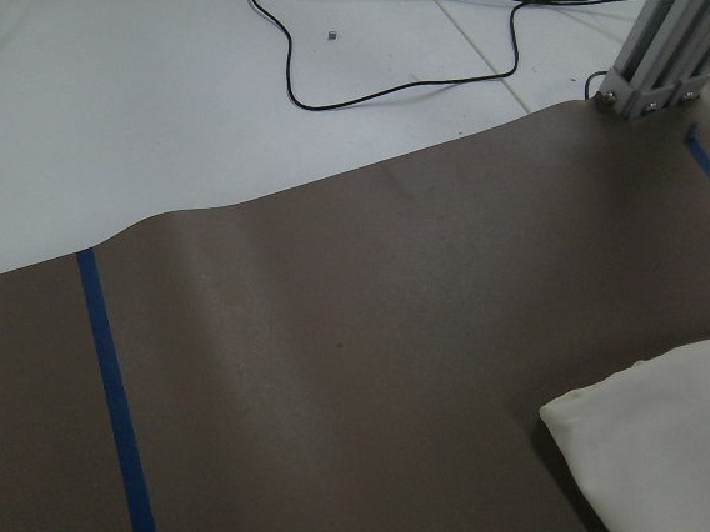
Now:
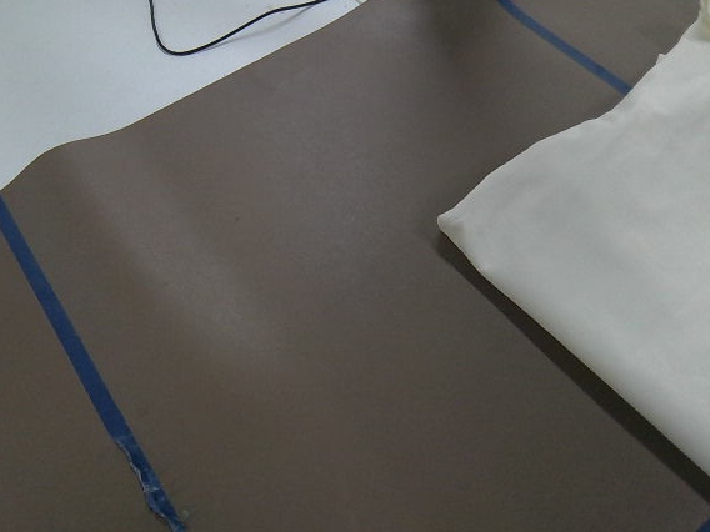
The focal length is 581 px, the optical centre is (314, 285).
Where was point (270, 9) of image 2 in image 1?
[413, 80]
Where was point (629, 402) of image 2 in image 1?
out of view
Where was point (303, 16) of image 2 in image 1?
[446, 94]
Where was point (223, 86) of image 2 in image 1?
[354, 179]
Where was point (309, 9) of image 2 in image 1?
[454, 87]
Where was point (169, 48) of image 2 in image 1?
[298, 99]
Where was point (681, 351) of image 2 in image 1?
out of view
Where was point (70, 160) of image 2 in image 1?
[174, 228]
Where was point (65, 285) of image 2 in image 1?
[137, 378]
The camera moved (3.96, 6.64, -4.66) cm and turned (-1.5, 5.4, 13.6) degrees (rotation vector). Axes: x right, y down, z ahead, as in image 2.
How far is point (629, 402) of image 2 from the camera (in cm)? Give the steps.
In image 1: out of view, so can't triangulate
Depth ≈ 29.5 cm
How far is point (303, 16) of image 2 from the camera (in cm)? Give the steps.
In image 1: (446, 94)
Lens distortion: small
Corrected for the turn = (446, 94) rotated by (1.5, -5.4, -13.6) degrees = (341, 60)
Disparity in y = 60 - 16 = 44 px
Pixels from centre = 60 - 285 = -225 px
Depth = (focal length × move down - pixels from centre × move ahead) / disparity = (581 × 6.64 - (-225) × (-4.66)) / 44 = (3857.84 - 1048.5) / 44 = 2809.34 / 44 = 63.8 cm
